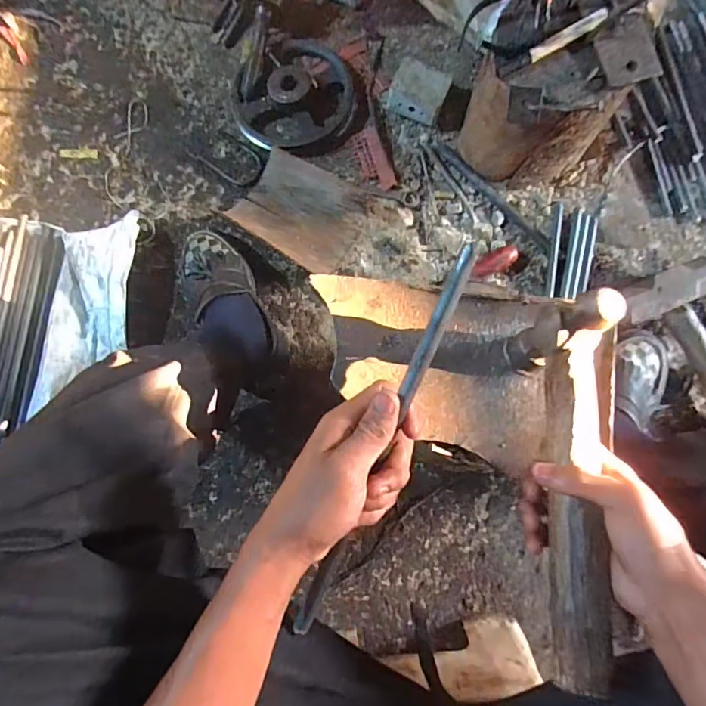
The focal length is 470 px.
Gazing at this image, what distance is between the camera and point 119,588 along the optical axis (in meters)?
0.31

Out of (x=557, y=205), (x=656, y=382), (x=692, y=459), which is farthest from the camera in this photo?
(x=557, y=205)

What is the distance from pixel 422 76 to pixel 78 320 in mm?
636

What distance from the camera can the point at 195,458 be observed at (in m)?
0.44

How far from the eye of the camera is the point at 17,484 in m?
0.33

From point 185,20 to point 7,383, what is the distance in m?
0.66

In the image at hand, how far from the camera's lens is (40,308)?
2.266 ft

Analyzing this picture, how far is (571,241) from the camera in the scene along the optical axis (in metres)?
0.71

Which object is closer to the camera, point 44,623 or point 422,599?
point 44,623

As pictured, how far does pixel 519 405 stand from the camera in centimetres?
44.4

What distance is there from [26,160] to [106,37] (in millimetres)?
251

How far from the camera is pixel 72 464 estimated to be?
35.9 cm

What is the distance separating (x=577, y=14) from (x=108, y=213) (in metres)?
0.72

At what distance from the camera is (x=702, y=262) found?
65.7 centimetres

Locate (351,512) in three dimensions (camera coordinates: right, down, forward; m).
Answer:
(-0.001, 0.096, 0.282)

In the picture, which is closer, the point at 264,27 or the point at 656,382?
the point at 656,382

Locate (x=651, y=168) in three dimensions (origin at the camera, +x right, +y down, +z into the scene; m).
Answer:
(0.462, -0.285, 0.726)

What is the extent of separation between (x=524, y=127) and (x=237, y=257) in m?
0.42

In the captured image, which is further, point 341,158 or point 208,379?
point 341,158

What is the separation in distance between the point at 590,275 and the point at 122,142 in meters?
0.77

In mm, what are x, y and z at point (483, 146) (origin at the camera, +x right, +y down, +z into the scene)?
(194, -308, 698)

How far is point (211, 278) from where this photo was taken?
63.1 centimetres

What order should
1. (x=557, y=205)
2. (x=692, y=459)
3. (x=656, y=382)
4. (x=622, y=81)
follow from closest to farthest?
1. (x=692, y=459)
2. (x=622, y=81)
3. (x=656, y=382)
4. (x=557, y=205)
